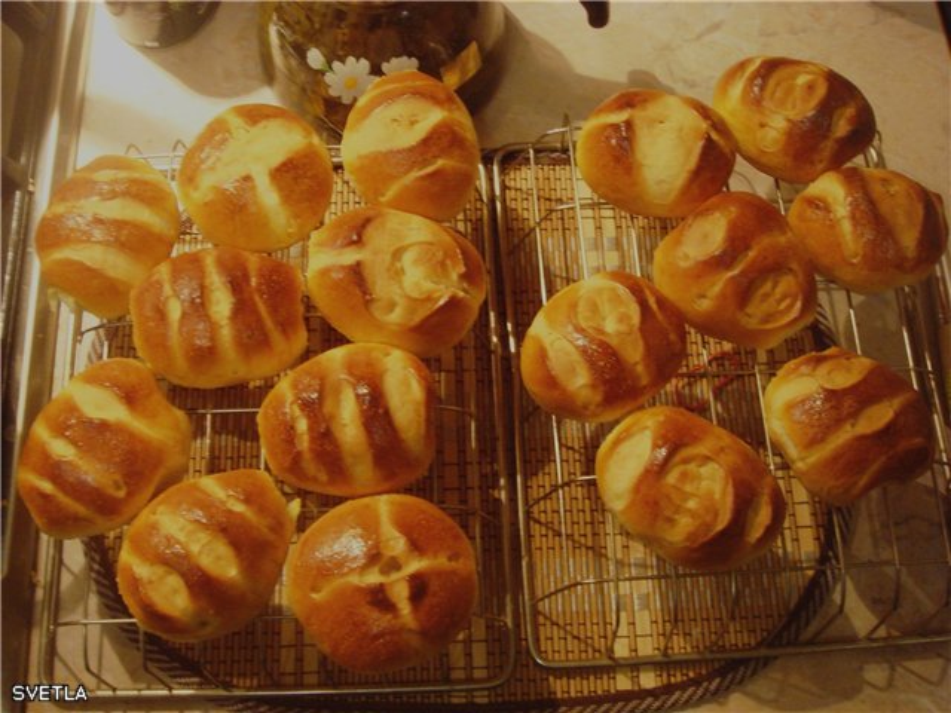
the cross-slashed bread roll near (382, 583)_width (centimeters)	9.1
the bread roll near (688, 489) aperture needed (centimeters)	6.9
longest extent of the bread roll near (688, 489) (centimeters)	9.8
